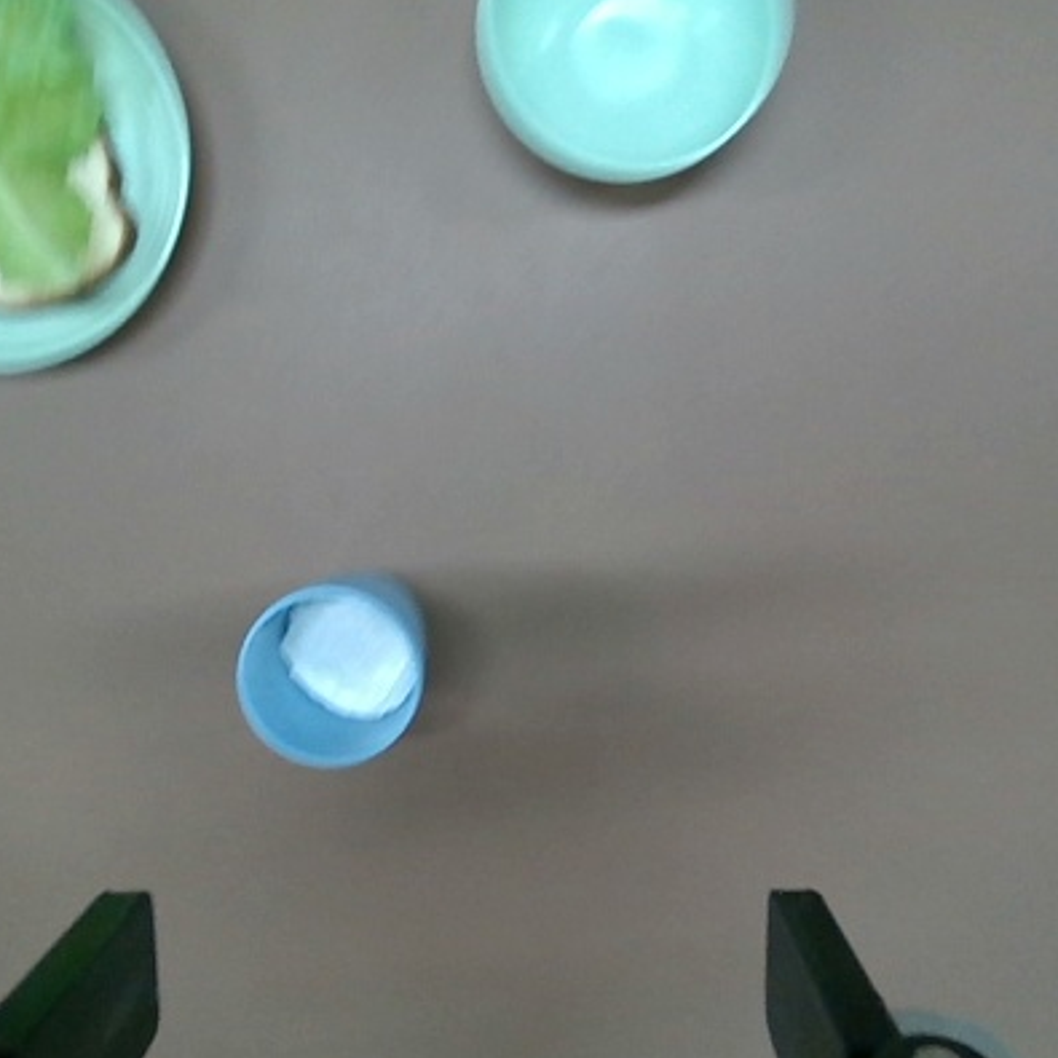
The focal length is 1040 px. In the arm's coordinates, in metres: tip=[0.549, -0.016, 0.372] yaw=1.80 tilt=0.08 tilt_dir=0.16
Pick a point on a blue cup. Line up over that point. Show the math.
Blue cup: at (336, 657)
Going straight down, the gripper lands at: (514, 517)
Offset right in the image ≈ -0.087 m
Offset up in the image ≈ -0.058 m
Image right, in the arm's axes = (cos(yaw), sin(yaw)) = (cos(1.80), sin(1.80)) = (-0.227, 0.974)
Image up, in the arm's axes = (-sin(yaw), cos(yaw)) = (-0.974, -0.227)
Move = offset right × image right + offset up × image up = -0.087 × (-0.227, 0.974) + (-0.058) × (-0.974, -0.227) = (0.076, -0.072) m
New position = tip + move = (0.549, -0.016) + (0.076, -0.072) = (0.625, -0.088) m
Length of the move = √(0.076² + (-0.072)²) = 0.105 m
Lined up already (within 0.02 m)? 0.105 ≥ 0.02, so no
